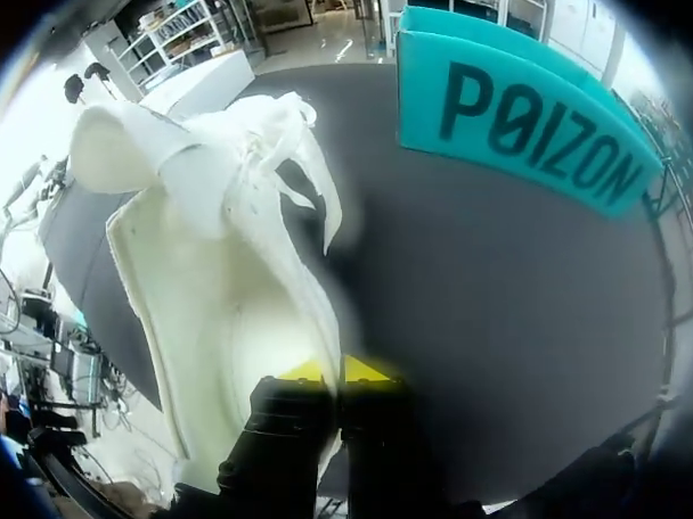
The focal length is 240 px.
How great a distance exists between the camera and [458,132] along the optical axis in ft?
0.741

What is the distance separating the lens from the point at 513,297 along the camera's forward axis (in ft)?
0.633

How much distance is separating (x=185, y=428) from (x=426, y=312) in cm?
22.8

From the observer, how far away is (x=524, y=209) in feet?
0.743

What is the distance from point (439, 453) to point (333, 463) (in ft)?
0.310

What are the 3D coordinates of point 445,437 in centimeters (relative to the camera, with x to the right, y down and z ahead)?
(8.9, 15.4, 15.5)

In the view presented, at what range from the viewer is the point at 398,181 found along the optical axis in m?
0.258

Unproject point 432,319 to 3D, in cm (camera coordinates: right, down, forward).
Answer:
(7.6, 5.2, 19.8)

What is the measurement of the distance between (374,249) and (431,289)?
0.216 ft

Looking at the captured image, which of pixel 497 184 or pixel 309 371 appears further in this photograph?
pixel 497 184

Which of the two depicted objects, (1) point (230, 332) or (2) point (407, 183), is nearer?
(1) point (230, 332)

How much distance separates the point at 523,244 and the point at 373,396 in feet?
0.784

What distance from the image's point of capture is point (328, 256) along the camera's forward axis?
9.17 inches

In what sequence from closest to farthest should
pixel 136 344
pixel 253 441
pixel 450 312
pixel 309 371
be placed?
1. pixel 253 441
2. pixel 309 371
3. pixel 450 312
4. pixel 136 344

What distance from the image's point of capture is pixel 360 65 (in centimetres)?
39.8

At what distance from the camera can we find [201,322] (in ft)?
0.458

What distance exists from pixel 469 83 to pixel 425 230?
163 millimetres

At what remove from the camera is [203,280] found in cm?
13.4

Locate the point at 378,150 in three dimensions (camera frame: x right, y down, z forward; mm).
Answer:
(42, -137, 280)

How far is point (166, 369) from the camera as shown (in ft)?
0.408

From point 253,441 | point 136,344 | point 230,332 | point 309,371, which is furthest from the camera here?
point 136,344

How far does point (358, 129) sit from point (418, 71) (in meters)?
0.139

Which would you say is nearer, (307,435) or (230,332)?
(307,435)
